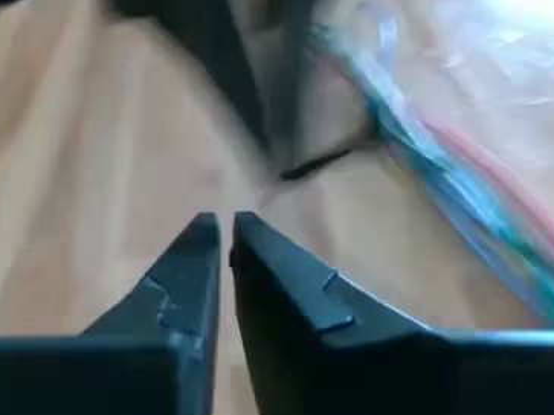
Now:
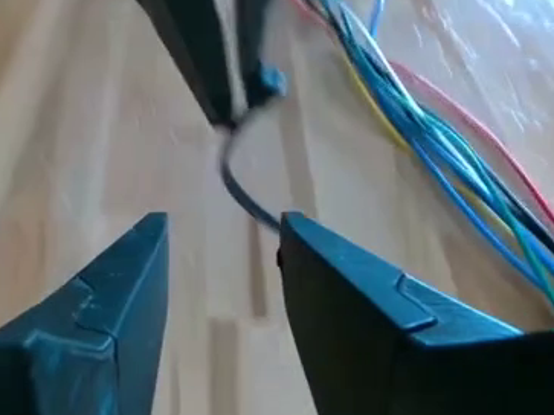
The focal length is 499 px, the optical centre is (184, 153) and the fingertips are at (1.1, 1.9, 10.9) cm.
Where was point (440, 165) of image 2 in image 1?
[452, 205]
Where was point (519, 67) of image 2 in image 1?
[526, 105]
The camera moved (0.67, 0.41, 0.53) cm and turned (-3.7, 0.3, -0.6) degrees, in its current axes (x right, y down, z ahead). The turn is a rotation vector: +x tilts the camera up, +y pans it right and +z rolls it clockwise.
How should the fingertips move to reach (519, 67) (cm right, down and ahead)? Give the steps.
Match in image 1: (526, 105)
Lens distortion: small
Without the rotation = (526, 105) rotated by (3.7, -0.3, 0.6) degrees = (526, 76)
Parallax in y = 76 - 67 = 9 px, too small to triangulate
Depth ≈ 24.7 cm
Right of the camera ≈ 16.8 cm
Down from the camera ≈ -4.3 cm
Offset = (right, down, depth) - fingertips = (16.8, -4.3, 24.7) - (1.1, 1.9, 10.9) = (15.7, -6.2, 13.8) cm
Between the fingers? no
